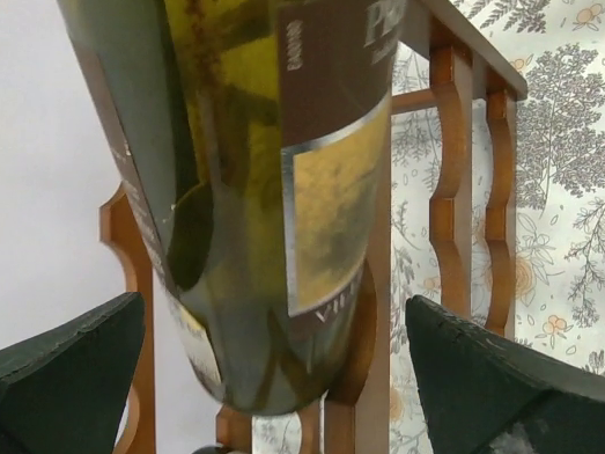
Measured from the camera, the point at <525, 184> is 0.39 m away.
Looking at the point at <229, 189> and the point at <35, 160>, the camera sits closer to the point at <229, 189>.
In this photo, of the point at <273, 207> and the point at <456, 256>, the one closer to the camera is the point at <273, 207>.
From the viewpoint of this photo, the point at <205, 187> is 0.10 m away.
The distance from the camera to the point at <100, 74> is 0.09 m.
The actual distance between the point at <35, 160> and the point at <205, 187> is close to 0.42 m.
